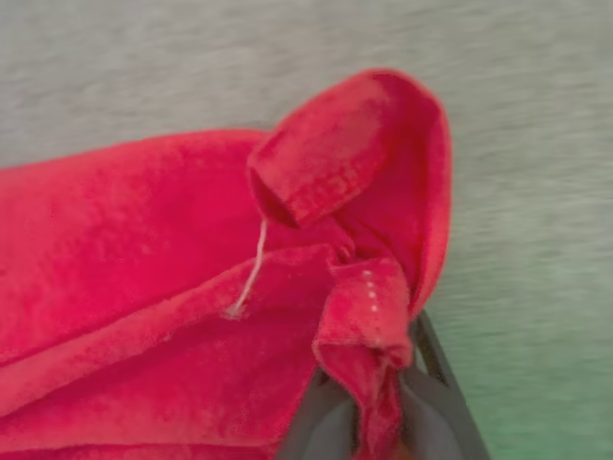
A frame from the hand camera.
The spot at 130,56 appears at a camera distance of 15.1 cm.
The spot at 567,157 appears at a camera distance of 11.3 cm.
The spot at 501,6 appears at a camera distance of 12.4 cm.
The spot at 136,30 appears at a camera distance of 15.2 cm.
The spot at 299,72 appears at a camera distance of 13.6 cm.
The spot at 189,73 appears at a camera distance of 14.5 cm.
